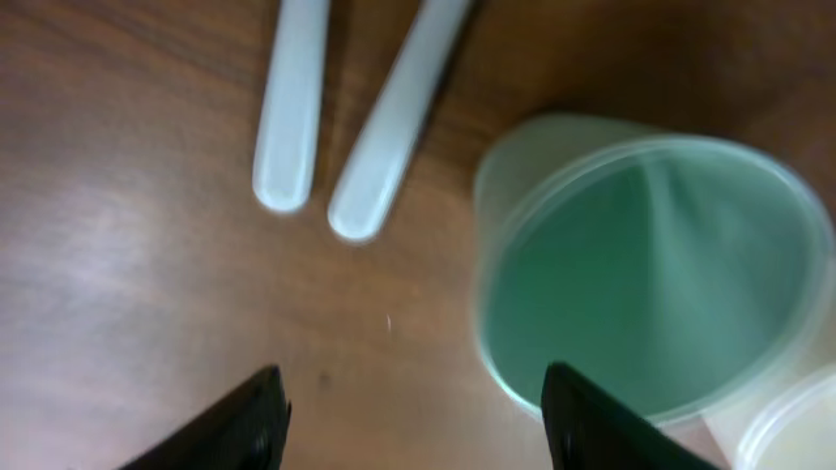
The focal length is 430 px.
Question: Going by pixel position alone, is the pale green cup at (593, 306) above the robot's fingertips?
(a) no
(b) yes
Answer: (b)

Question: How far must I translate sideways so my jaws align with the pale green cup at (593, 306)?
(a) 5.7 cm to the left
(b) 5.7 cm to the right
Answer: (b)

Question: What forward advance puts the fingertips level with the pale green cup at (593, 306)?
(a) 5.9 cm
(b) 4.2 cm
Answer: (b)

